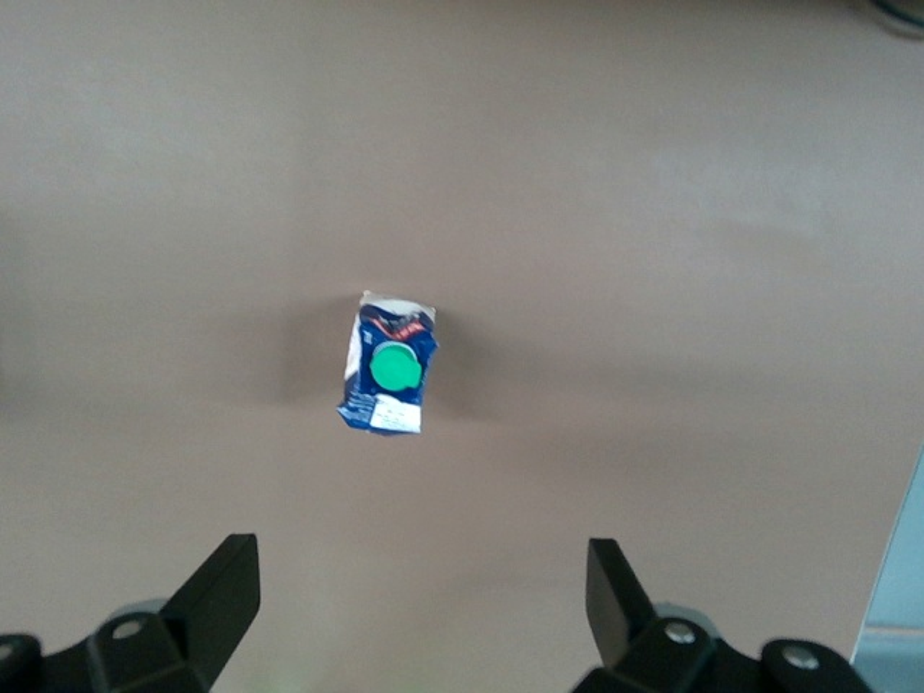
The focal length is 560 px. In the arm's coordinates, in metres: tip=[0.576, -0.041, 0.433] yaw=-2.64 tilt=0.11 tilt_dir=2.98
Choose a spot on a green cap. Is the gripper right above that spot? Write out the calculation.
Green cap: pixel (396, 368)
Spot straight below the gripper: (418, 374)
Gap right in the image ≈ -0.015 m
Gap up in the image ≈ 0.004 m
Image right, in the arm's axes = (cos(yaw), sin(yaw)) = (cos(-2.64), sin(-2.64)) = (-0.877, -0.481)
Image up, in the arm's axes = (-sin(yaw), cos(yaw)) = (0.481, -0.877)
Move = gap right × image right + gap up × image up = -0.015 × (-0.877, -0.481) + 0.004 × (0.481, -0.877) = (0.015, 0.004) m
Target = tip + move = (0.576, -0.041) + (0.015, 0.004) = (0.591, -0.037) m
Length of the move = √(0.015² + 0.004²) = 0.016 m
Lined up (within 0.02 m)? 0.016 < 0.02, so yes
